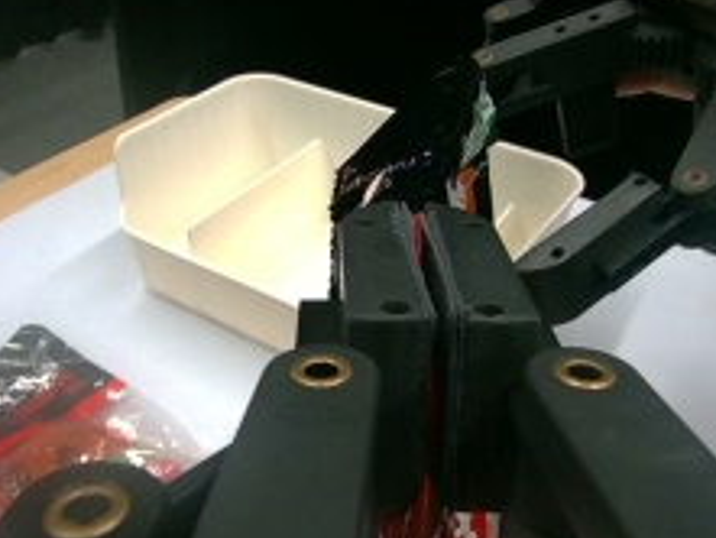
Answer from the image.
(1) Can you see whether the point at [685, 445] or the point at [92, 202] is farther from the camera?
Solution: The point at [92, 202].
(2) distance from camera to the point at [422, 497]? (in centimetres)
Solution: 9.2 cm.
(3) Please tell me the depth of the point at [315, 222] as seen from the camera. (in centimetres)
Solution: 47.4 cm.
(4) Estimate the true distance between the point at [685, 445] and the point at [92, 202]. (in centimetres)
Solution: 50.3 cm.
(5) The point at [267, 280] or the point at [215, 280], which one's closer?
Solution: The point at [215, 280].
